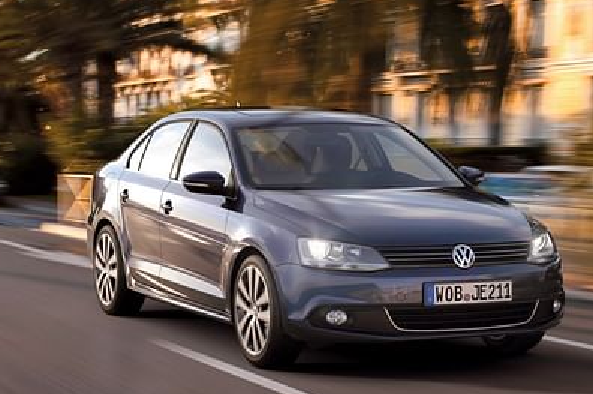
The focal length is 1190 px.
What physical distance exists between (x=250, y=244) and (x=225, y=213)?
497mm

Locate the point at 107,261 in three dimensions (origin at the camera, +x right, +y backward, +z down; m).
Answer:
(-1.50, -9.47, 0.51)

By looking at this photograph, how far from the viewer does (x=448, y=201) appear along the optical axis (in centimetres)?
726

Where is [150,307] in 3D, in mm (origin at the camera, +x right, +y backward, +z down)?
(-1191, -9733, 904)

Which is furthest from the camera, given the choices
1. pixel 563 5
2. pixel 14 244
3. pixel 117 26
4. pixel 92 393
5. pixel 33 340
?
pixel 563 5

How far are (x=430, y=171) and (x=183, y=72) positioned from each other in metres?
26.7

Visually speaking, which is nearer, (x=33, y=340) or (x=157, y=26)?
(x=33, y=340)

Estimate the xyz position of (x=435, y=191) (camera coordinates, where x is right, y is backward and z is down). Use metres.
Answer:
(0.88, -7.60, -0.04)

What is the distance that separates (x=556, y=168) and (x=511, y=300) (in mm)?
7515

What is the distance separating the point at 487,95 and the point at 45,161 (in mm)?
17755

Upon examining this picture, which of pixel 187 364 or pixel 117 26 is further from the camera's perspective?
pixel 117 26

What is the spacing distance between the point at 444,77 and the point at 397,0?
255 cm

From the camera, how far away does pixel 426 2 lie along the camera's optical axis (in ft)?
68.9

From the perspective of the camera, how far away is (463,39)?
21.9 meters

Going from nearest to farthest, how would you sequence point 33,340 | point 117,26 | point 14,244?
point 33,340 → point 14,244 → point 117,26

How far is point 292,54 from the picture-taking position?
20.9m

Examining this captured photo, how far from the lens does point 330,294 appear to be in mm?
6579

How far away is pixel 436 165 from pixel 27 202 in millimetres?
25415

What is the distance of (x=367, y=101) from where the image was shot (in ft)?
69.1

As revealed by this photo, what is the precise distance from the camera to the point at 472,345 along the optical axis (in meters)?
7.77

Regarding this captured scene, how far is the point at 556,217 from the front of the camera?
1325 centimetres

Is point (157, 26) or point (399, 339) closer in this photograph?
point (399, 339)

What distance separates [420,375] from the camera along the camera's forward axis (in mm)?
6774
